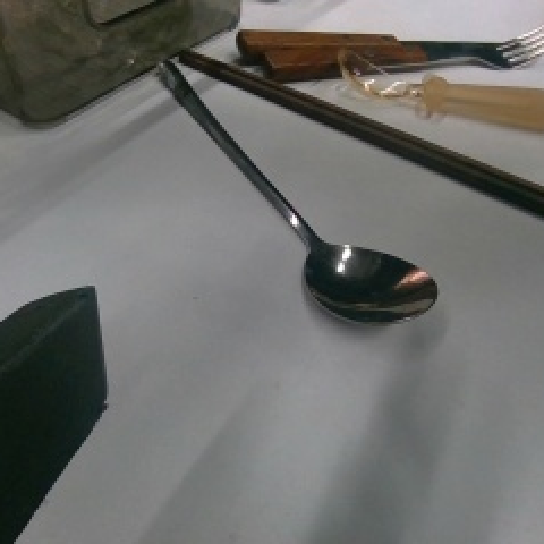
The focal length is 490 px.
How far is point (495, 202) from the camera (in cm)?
21.9
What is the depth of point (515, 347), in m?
0.169
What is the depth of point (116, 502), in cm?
12.1
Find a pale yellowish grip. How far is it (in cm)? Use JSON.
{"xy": [527, 107], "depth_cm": 25.3}
